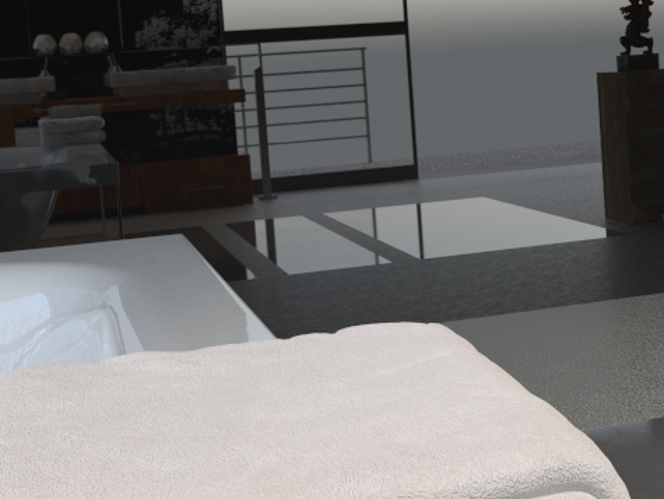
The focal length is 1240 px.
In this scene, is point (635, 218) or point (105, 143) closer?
point (105, 143)

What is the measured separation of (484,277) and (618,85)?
75 centimetres

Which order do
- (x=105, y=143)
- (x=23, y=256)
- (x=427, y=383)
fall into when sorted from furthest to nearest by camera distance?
(x=105, y=143) > (x=23, y=256) > (x=427, y=383)

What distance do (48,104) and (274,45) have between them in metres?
0.65

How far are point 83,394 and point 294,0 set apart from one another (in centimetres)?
300

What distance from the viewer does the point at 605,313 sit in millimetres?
3760

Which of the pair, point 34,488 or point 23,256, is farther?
point 23,256

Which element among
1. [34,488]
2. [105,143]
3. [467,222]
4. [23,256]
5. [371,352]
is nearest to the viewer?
[34,488]

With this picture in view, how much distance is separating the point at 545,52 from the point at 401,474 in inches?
133

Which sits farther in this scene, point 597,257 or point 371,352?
point 597,257

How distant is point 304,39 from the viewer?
364 centimetres

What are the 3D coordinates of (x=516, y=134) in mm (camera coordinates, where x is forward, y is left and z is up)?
(3816, -573, 355)

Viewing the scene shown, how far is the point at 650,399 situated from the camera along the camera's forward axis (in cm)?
283

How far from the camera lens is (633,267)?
396cm

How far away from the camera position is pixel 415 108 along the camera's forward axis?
12.3 ft

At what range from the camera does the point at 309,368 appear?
0.75 metres

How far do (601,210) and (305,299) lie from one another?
0.99 m

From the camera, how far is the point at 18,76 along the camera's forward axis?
137 inches

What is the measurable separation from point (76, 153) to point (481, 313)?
51.6 inches

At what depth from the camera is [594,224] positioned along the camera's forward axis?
3911 mm

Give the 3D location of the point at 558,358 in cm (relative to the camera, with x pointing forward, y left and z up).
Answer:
(328, -60, -29)

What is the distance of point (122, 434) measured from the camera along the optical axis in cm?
65

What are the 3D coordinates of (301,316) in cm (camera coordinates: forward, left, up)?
(374, 9, -20)
